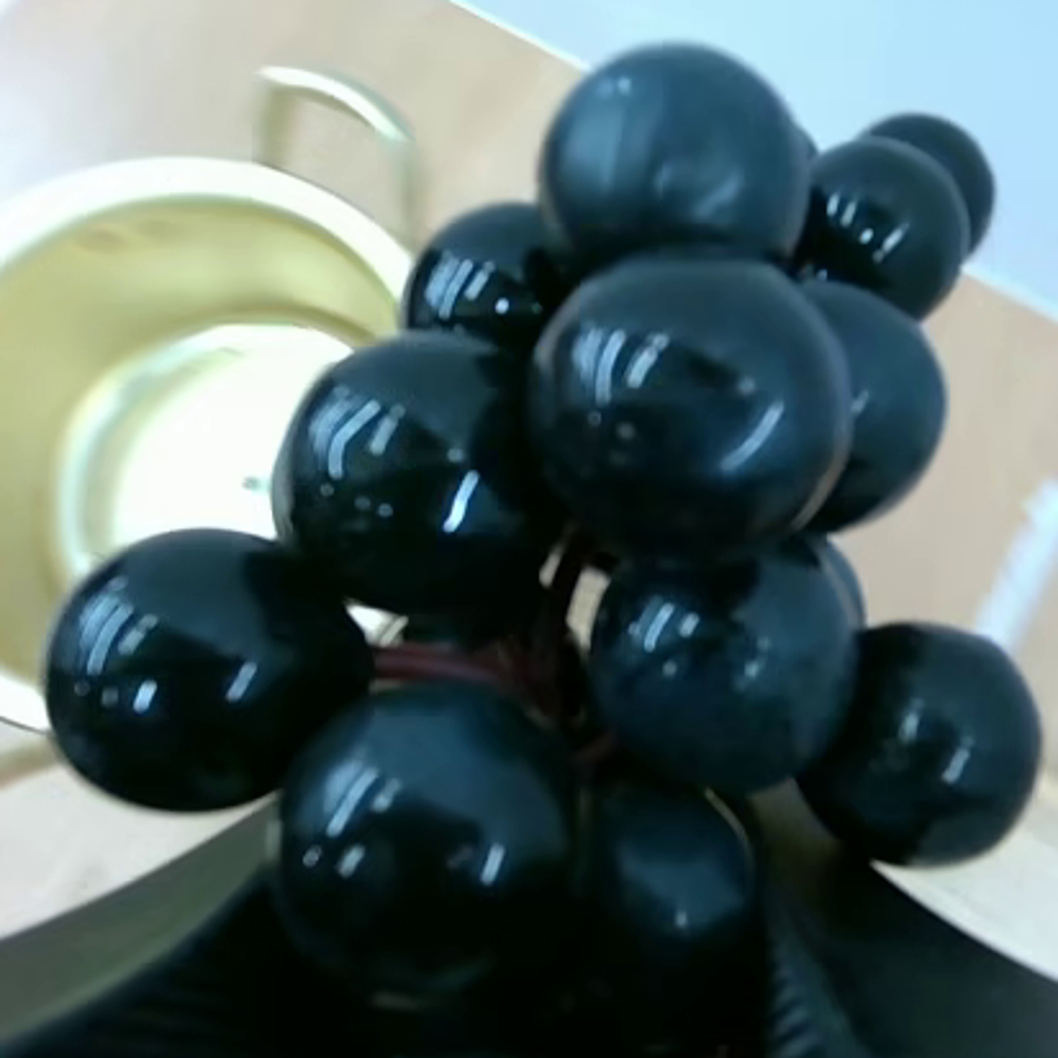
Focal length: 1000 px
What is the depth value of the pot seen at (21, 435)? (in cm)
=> I'd estimate 29.2 cm.
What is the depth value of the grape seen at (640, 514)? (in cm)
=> I'd estimate 7.5 cm.
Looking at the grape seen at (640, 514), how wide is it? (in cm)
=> 2.5 cm wide.
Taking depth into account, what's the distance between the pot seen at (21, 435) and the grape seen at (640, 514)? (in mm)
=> My estimate is 289 mm.
